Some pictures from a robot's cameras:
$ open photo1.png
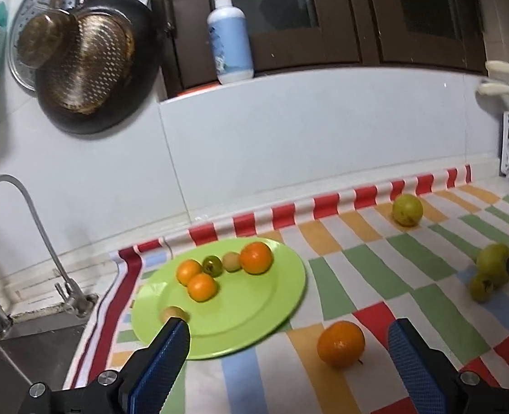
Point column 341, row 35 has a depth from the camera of 45 cm.
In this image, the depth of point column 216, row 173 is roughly 45 cm.
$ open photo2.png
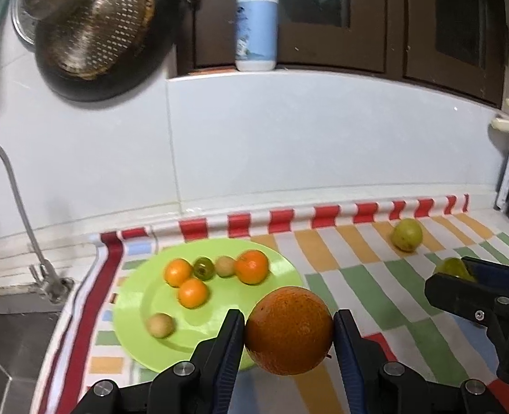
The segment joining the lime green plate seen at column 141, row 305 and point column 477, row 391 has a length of 32 cm.
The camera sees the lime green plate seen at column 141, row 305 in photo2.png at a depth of 29 cm.
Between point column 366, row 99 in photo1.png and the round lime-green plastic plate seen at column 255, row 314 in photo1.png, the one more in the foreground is the round lime-green plastic plate seen at column 255, row 314 in photo1.png.
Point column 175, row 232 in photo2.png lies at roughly 42 cm from the camera.
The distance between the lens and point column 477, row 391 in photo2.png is 5 cm.
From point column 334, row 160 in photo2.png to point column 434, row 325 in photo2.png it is 29 cm.
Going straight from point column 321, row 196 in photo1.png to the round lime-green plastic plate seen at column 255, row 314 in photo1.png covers 25 cm.
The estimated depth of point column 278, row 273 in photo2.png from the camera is 33 cm.
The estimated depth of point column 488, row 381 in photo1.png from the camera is 13 cm.
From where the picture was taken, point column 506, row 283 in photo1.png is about 21 cm away.
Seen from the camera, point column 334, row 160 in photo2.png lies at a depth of 44 cm.
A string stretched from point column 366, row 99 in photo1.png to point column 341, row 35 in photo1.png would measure 15 cm.
